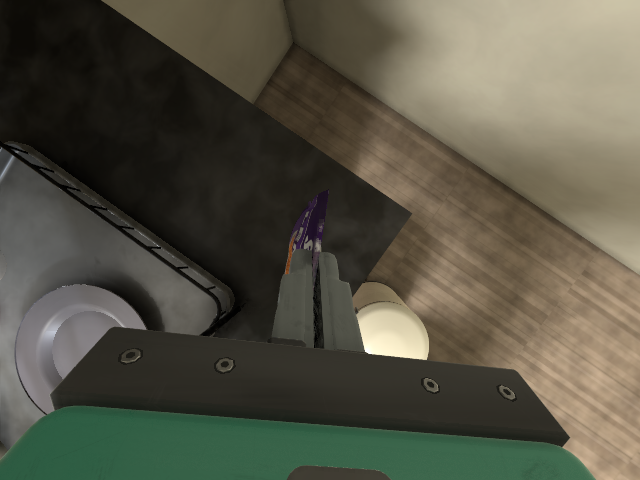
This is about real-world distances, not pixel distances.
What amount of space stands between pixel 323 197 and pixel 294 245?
66 millimetres

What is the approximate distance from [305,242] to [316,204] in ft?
0.084

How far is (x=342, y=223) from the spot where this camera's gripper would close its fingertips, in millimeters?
204

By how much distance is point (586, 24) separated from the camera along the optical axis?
0.480 meters

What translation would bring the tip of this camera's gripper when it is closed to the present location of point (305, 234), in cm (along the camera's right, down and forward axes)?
(-0.5, -1.8, 2.6)

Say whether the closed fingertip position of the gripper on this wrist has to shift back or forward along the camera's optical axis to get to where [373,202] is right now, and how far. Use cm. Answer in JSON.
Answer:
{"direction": "forward", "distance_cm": 19.5}

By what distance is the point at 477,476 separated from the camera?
0.174 feet

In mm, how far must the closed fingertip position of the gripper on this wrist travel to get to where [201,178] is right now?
274

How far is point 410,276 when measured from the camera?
1169 millimetres

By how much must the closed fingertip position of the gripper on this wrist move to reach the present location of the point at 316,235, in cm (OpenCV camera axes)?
(0.2, -1.7, 0.1)

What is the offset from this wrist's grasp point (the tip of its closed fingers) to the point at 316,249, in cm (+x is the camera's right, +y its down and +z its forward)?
(0.3, -1.0, -0.8)

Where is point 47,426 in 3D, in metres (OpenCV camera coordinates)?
(-0.046, 0.032, 0.048)

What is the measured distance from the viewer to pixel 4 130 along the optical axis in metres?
0.387

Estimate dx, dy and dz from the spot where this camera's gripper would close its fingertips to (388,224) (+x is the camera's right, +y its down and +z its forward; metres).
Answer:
(0.091, -0.034, 0.195)

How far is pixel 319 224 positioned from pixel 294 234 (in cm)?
10.2

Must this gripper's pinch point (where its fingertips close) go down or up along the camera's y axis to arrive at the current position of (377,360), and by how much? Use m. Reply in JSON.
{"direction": "down", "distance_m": 0.017}

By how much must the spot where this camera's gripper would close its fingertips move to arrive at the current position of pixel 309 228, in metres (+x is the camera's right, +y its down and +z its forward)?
(-0.002, -0.022, 0.018)

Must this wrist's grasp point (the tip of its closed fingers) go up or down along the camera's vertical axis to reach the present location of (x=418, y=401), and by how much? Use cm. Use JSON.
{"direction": "down", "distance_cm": 2.3}

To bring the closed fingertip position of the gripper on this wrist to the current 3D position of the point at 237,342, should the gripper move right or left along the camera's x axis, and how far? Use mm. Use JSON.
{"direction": "left", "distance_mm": 17}

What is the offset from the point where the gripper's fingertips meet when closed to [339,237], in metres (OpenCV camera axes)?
(0.029, -0.018, 0.199)
